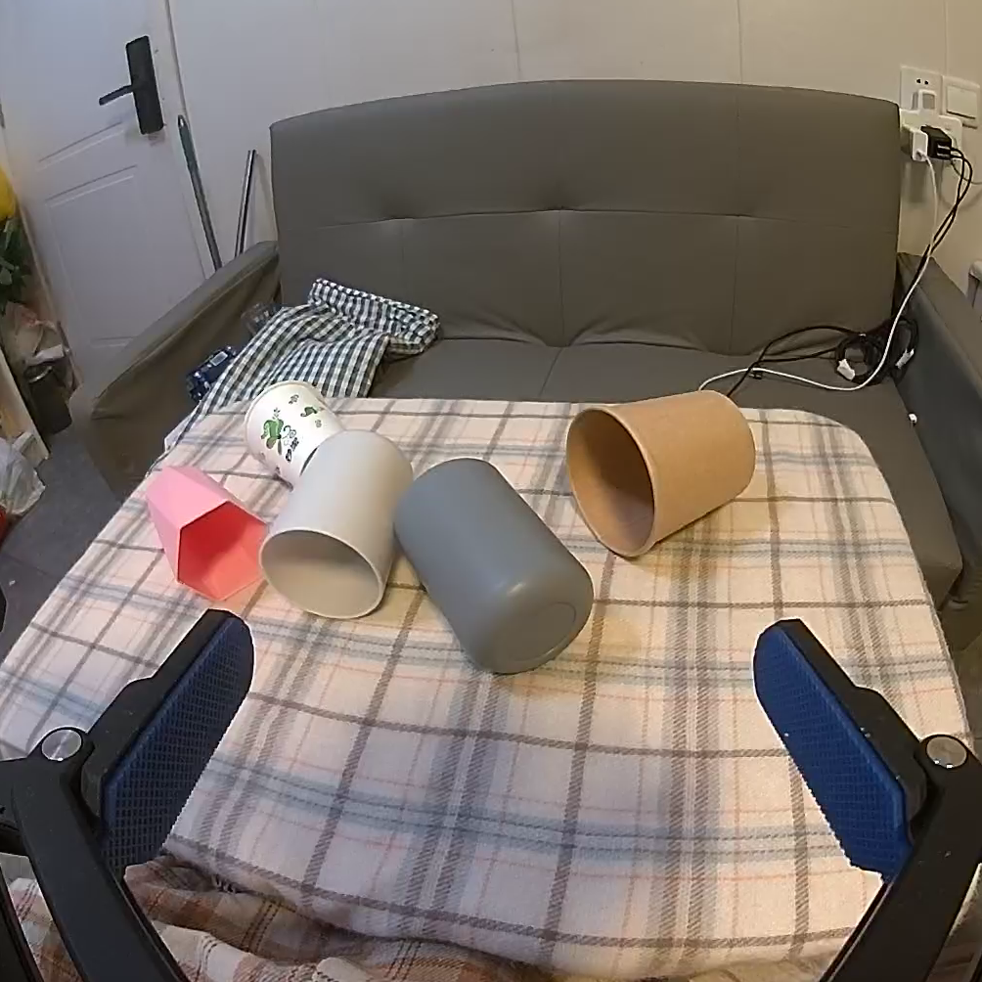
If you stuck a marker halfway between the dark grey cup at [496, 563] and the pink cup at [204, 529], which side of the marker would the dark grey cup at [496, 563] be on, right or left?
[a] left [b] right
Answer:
b
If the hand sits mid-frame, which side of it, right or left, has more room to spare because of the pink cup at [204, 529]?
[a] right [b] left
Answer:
a
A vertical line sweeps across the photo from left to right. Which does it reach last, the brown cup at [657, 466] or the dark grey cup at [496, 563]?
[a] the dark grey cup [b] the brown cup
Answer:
b
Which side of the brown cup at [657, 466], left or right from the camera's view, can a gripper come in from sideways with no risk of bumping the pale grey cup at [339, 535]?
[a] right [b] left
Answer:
a
